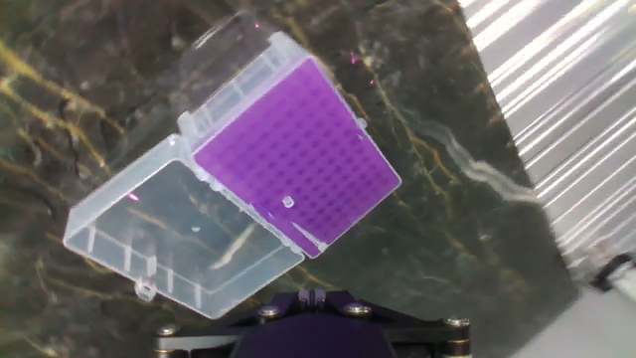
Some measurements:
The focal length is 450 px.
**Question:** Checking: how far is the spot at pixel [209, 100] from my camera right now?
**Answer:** The camera is 263 millimetres from the spot at pixel [209, 100].

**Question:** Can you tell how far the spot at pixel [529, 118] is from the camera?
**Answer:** The depth is 399 millimetres.

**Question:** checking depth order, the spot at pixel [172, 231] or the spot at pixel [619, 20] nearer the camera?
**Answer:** The spot at pixel [172, 231] is closer.

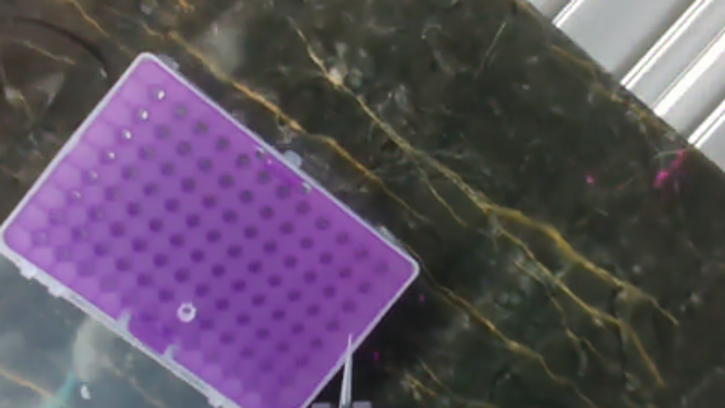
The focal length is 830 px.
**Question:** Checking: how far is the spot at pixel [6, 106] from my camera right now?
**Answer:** The camera is 313 millimetres from the spot at pixel [6, 106].

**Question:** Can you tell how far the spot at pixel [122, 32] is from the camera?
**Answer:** The depth is 313 millimetres.

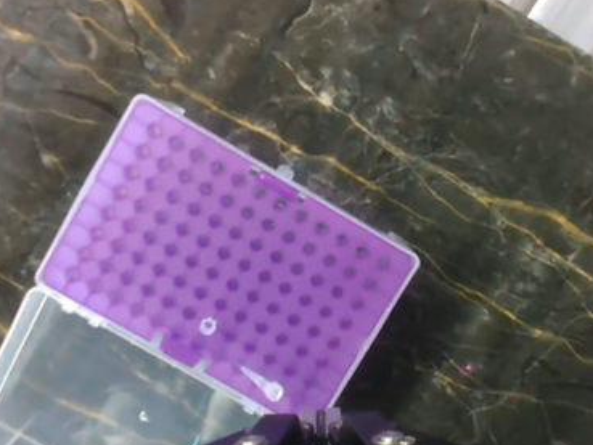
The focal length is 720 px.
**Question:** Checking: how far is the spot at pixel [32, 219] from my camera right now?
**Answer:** The camera is 323 millimetres from the spot at pixel [32, 219].

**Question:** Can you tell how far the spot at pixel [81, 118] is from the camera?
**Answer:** The depth is 317 millimetres.

